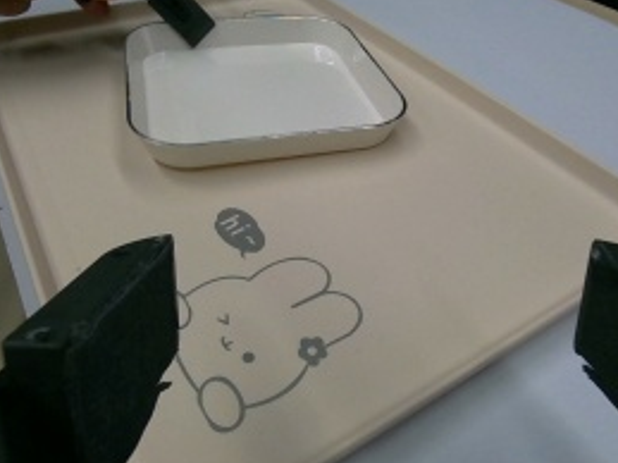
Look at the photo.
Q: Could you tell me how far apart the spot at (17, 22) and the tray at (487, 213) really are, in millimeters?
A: ~347 mm
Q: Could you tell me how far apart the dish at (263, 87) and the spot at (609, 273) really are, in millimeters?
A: ~280 mm
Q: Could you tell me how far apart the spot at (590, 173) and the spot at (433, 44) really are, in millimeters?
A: ~184 mm
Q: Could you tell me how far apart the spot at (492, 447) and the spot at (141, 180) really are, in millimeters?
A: ~200 mm
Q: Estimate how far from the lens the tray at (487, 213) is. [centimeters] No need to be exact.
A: Close to 26 cm.
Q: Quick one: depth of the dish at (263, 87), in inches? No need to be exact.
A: Depth: 13 in.
